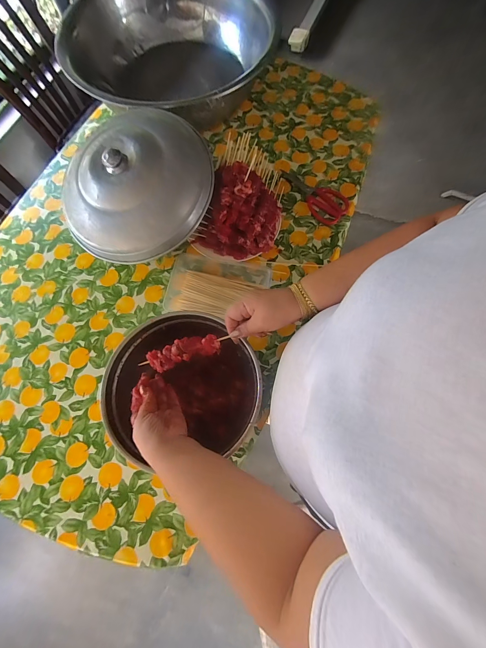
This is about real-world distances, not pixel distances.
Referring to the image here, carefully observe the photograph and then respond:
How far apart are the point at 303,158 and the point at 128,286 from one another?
2.065 feet

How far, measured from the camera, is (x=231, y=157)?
0.823 m

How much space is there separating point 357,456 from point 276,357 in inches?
18.12

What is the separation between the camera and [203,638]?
107.9 cm

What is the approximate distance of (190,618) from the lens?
109.8cm

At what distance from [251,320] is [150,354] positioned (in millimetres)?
173

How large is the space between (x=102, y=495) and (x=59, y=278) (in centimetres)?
52.2

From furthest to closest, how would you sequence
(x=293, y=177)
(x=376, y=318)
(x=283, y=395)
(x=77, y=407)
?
1. (x=293, y=177)
2. (x=77, y=407)
3. (x=283, y=395)
4. (x=376, y=318)

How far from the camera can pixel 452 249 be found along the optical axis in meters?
0.206

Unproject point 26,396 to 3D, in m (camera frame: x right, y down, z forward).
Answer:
(-0.487, 0.163, 0.631)

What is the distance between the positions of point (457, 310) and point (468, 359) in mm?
36

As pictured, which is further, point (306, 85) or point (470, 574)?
point (306, 85)

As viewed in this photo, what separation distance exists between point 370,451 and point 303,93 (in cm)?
113.9

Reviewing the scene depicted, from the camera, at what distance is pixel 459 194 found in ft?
5.465

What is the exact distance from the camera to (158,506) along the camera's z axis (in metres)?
0.561

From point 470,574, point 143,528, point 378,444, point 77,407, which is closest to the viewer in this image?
point 470,574

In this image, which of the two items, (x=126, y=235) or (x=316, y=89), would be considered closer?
(x=126, y=235)

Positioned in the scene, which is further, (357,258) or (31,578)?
(31,578)

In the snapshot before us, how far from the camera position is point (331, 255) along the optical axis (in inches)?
28.76

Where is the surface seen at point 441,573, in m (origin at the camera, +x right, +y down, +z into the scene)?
(0.096, 0.121, 0.135)

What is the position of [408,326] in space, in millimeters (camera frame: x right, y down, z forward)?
(120, 2, 203)

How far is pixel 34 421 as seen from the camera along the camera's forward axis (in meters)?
0.615

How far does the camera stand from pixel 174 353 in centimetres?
44.6
